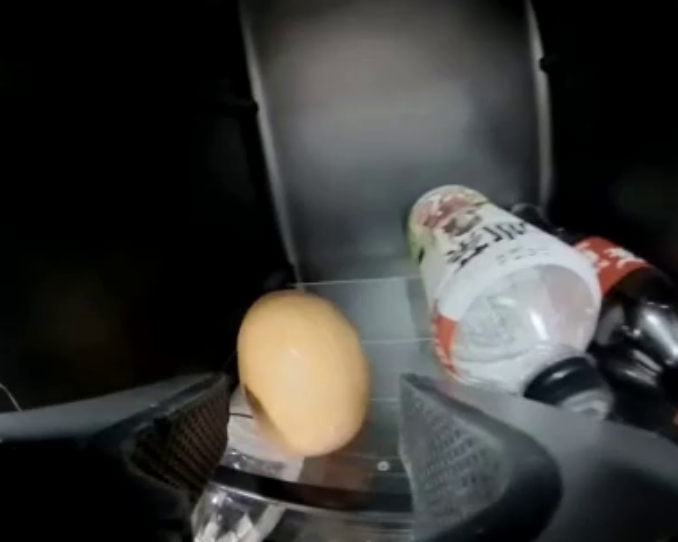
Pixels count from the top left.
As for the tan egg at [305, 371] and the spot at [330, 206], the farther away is the spot at [330, 206].
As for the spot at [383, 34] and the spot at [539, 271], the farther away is the spot at [383, 34].
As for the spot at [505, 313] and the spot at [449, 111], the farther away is the spot at [449, 111].
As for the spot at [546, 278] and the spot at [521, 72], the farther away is the spot at [521, 72].
